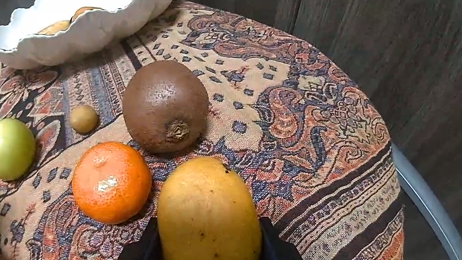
Input: For the log: distance between the long yellow mango seen at (210, 234) and the small tan fruit seen at (84, 119)?
Output: Approximately 12.8 centimetres.
Input: whats closer to the camera the long yellow mango or the small tan fruit
Output: It's the long yellow mango.
Input: Is the breadth of the brown kiwi smaller than 10 centimetres?
Output: yep
